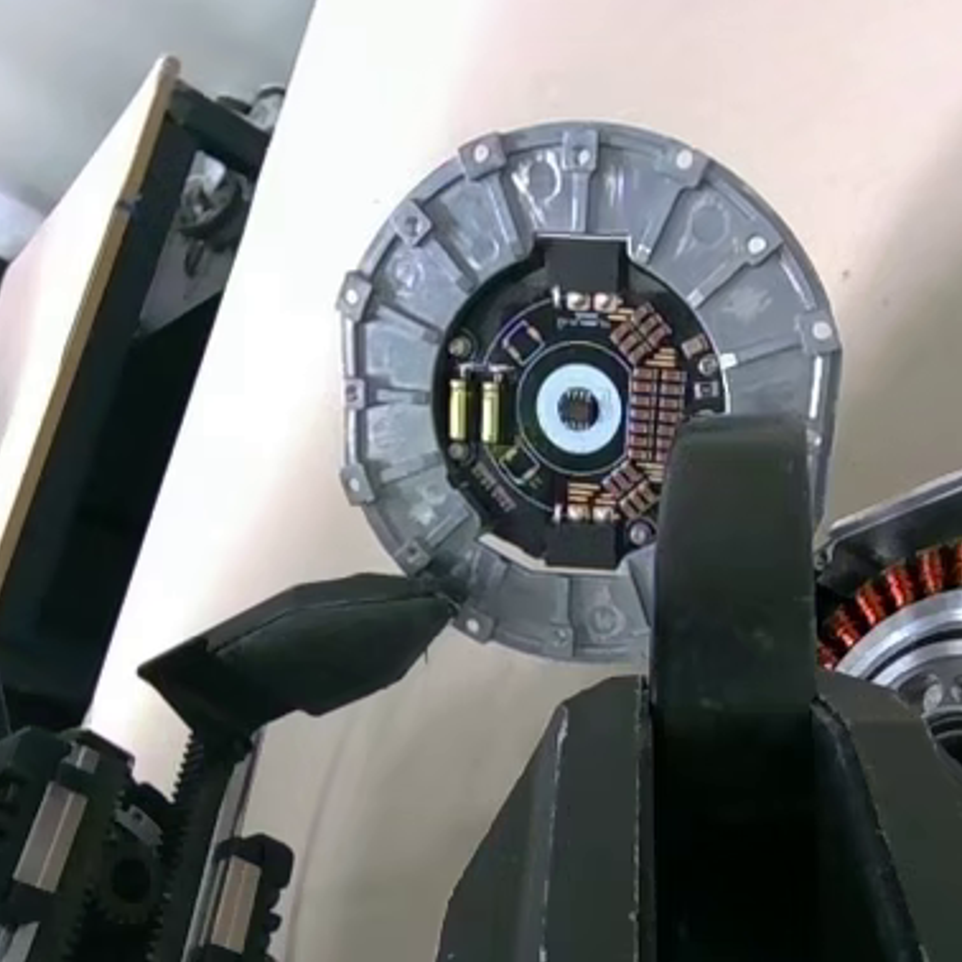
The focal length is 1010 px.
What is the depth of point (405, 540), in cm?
20.3
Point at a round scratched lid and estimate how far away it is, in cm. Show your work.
Position in the image: (578, 288)
Opposite edges: (379, 539), (779, 220)
Apparent size = sqrt((779 - 379)^2 + (539 - 220)^2) = 512 px
True size ≈ 9.8 cm
Depth = focal length * true size / apparent size = 1010 * 9.8 / 512 = 19.3 cm
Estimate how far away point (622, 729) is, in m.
0.080
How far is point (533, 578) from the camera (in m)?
0.199
